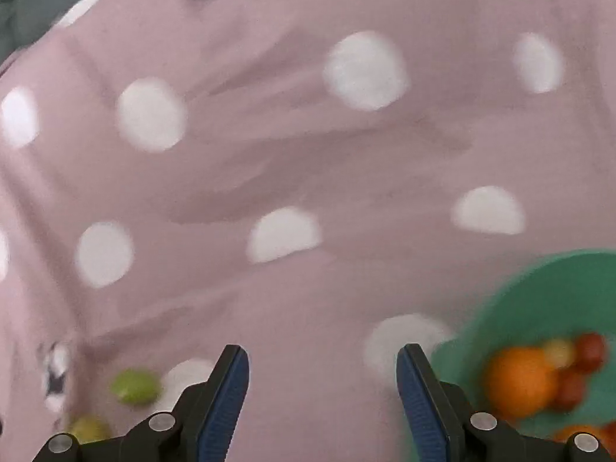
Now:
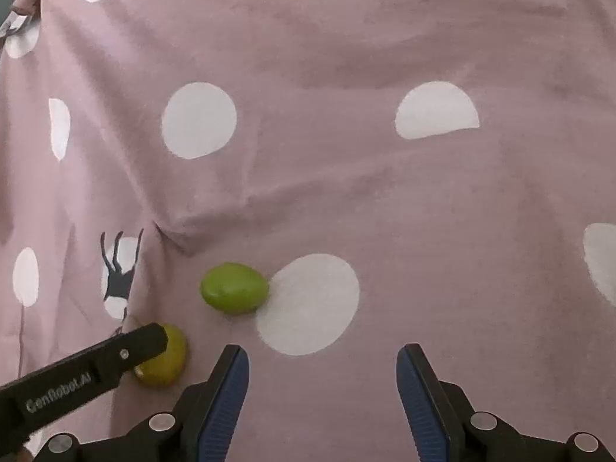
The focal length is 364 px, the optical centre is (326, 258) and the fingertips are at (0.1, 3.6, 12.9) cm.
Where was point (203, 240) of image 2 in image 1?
[113, 350]
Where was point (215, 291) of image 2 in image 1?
[123, 389]
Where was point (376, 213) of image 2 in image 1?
[233, 325]
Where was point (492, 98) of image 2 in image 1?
[328, 215]
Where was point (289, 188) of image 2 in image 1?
[171, 308]
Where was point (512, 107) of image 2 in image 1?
[345, 219]
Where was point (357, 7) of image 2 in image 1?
[210, 157]
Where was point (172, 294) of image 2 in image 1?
[94, 392]
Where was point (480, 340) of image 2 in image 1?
[312, 418]
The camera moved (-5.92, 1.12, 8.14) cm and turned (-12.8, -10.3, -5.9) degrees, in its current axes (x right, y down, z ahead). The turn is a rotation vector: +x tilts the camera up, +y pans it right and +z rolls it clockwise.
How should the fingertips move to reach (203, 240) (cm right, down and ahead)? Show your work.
Match in image 1: (113, 350)
Lens distortion: too large to triangulate
Depth by eye ~ 26.9 cm
Right of the camera ~ -9.4 cm
Down from the camera ~ -1.4 cm
From the fingertips = (right, down, depth) - fingertips = (-9.4, -1.4, 26.9) - (0.1, 3.6, 12.9) = (-9.5, -5.0, 14.0) cm
Between the fingers? no
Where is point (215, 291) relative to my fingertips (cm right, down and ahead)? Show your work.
Match in image 1: (123, 389)
Lens distortion: too large to triangulate
Depth by eye ~ 22.0 cm
Right of the camera ~ -6.9 cm
Down from the camera ~ 2.1 cm
From the fingertips = (right, down, depth) - fingertips = (-6.9, 2.1, 22.0) - (0.1, 3.6, 12.9) = (-7.0, -1.5, 9.1) cm
Between the fingers? no
